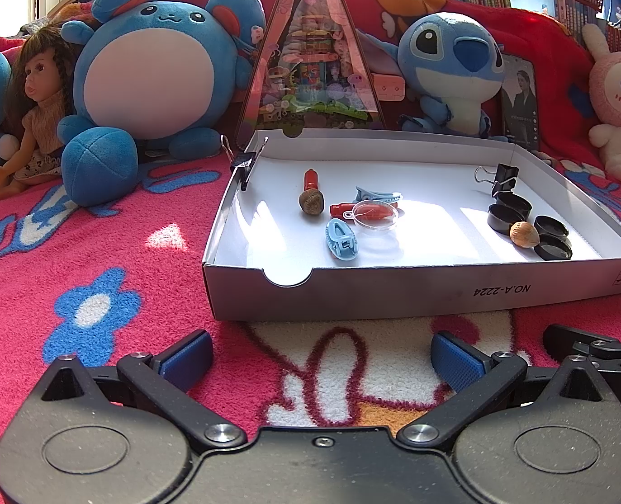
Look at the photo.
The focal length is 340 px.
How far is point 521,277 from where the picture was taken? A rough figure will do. The z-distance from the camera to point 521,277 is 15 cm.
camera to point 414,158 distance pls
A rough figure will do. The z-distance from the camera to point 414,158 is 34 cm.
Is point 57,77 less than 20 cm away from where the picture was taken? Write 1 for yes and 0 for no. 0
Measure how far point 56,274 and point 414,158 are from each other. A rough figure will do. The real-world distance between point 56,274 and point 414,158 is approximately 35 cm.
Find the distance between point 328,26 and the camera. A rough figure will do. By my estimate, point 328,26 is 32 cm from the camera.
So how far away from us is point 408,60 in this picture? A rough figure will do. Looking through the camera, point 408,60 is about 35 cm away.
